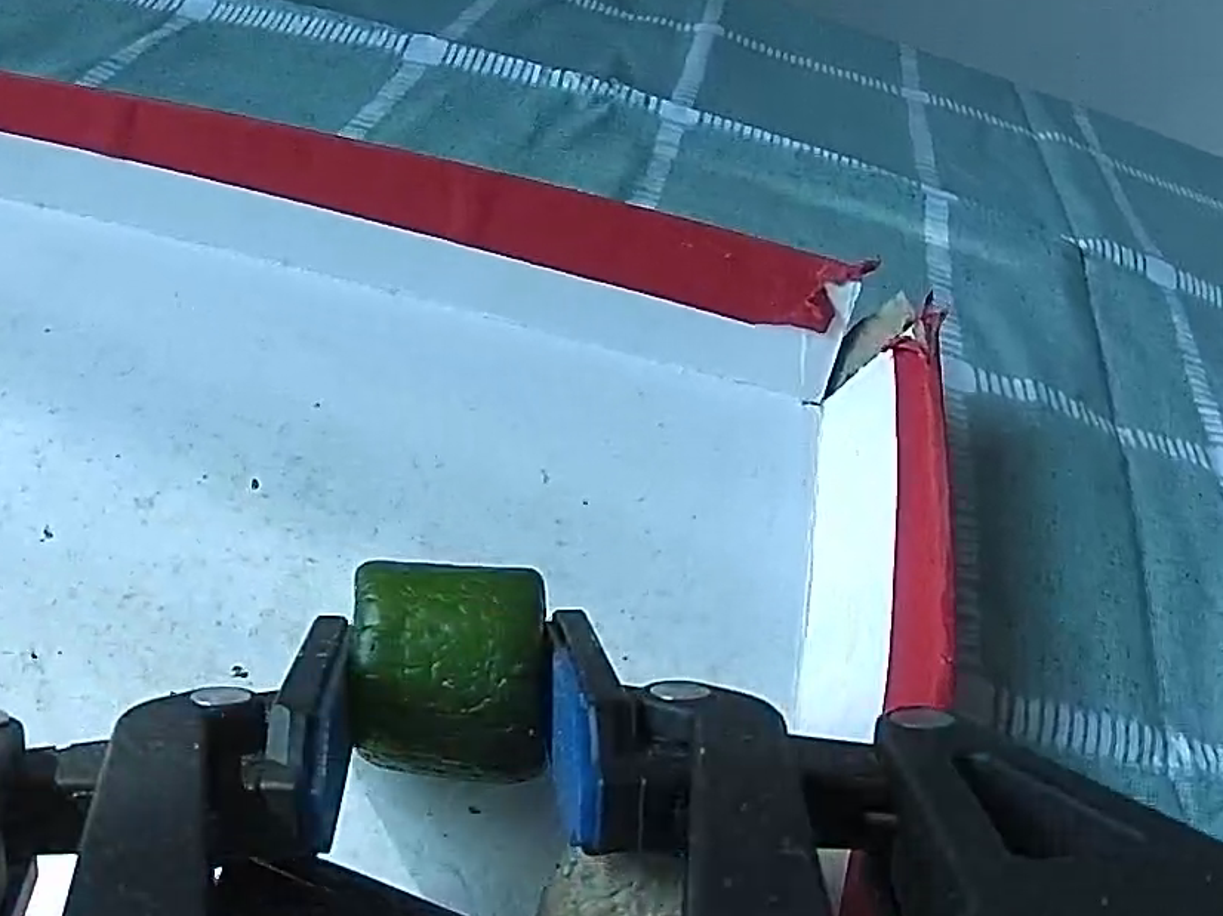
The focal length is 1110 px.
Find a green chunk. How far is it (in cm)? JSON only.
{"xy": [446, 679], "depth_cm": 12.7}
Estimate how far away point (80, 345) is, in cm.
22.9
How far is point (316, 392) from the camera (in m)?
0.225
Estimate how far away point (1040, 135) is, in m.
0.405
